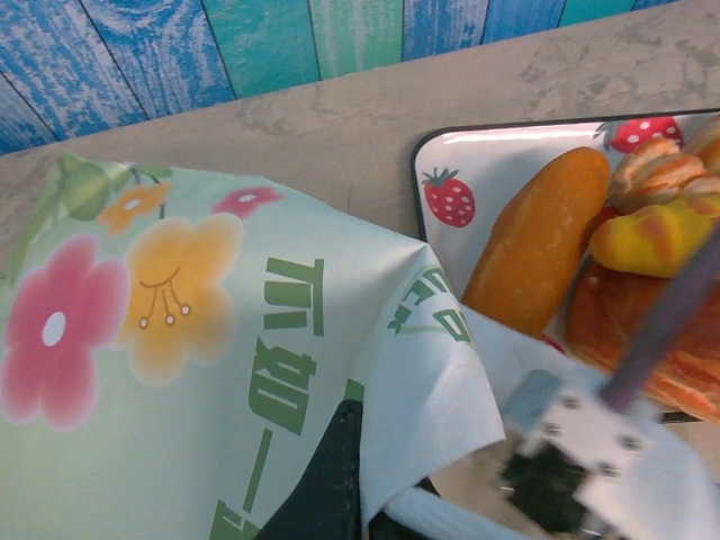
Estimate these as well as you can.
Is a long orange roll in the frame? Write 1 for yes and 0 for no. Answer: 1
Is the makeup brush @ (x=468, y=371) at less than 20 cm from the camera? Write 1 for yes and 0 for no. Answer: no makeup brush in view
Locate the white strawberry tray and estimate the distance from the camera (centimeters). Answer: (x=441, y=158), 39.9 cm
